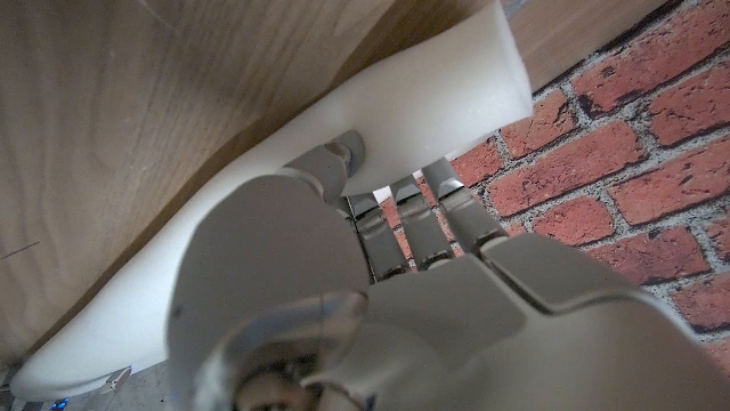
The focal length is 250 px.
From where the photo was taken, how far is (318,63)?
11.9 centimetres

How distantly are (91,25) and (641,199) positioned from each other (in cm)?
50.7

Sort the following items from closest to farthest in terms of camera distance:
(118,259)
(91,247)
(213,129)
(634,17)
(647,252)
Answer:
(213,129) → (91,247) → (118,259) → (634,17) → (647,252)

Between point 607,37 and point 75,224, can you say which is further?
point 607,37

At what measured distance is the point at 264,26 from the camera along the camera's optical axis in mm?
92

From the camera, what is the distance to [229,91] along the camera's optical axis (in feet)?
0.360

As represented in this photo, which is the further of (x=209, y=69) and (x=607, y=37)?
(x=607, y=37)

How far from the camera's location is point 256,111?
128 mm

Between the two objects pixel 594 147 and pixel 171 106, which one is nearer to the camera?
pixel 171 106

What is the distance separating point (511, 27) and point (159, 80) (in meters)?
0.212

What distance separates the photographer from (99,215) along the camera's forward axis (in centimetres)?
14.2

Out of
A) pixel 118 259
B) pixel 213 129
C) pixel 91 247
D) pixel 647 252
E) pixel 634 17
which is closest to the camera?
pixel 213 129

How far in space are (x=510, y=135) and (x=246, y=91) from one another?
40.6cm

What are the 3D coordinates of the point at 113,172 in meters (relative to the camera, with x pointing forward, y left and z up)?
(0.119, 0.115, 0.017)

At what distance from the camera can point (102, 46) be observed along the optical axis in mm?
74

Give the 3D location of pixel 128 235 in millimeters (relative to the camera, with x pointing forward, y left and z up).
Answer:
(175, 159, -15)

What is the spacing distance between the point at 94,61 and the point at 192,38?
0.092 feet

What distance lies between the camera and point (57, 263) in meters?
0.164

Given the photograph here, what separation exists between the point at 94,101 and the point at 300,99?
79 mm

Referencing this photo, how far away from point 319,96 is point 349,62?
2.4 centimetres

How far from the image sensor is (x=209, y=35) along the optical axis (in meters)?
0.086

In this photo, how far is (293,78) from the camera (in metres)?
0.120

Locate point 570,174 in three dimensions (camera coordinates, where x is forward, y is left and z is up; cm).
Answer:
(36.2, -30.2, 5.0)
